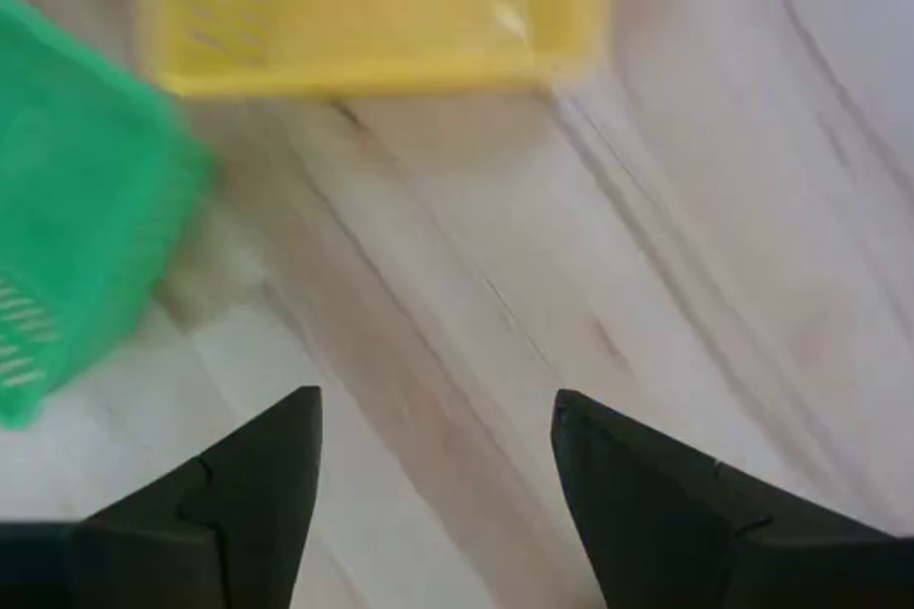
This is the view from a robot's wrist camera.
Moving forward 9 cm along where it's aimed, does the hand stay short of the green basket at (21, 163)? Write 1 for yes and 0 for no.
1

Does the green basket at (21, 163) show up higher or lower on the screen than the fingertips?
higher

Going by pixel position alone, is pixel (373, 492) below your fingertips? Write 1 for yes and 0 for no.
1

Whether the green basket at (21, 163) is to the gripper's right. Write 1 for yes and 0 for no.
0

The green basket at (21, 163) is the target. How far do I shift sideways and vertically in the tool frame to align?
left: 15.7 cm, up: 3.4 cm

